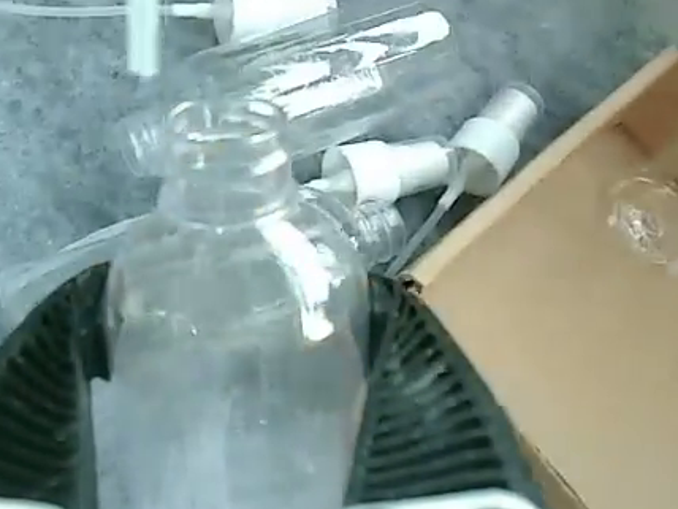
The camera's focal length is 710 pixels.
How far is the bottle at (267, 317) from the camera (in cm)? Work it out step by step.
True size ≈ 4.3 cm
Edges: (106, 315), (366, 319)
Apparent size = √((366 - 106)² + (319 - 315)²) = 260 px
Depth = focal length × true size / apparent size = 710 × 4.3 / 260 = 11.7 cm
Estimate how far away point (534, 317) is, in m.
0.234
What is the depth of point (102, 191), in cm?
21.9
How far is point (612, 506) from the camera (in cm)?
21.2
